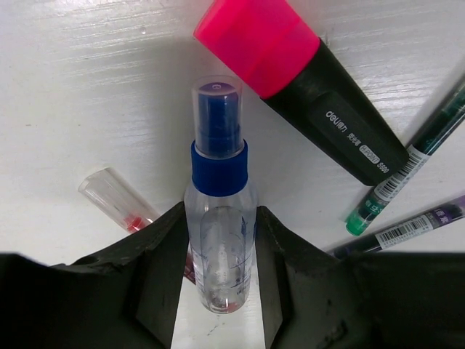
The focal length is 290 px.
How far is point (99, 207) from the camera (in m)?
0.15
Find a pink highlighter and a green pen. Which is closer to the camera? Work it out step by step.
Pink highlighter: at (260, 38), depth ≈ 8.7 cm
Green pen: at (447, 116), depth ≈ 11.9 cm
Comparison: 8.7 < 11.9
Closer: pink highlighter
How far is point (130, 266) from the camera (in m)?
0.07
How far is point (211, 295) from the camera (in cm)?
15.8
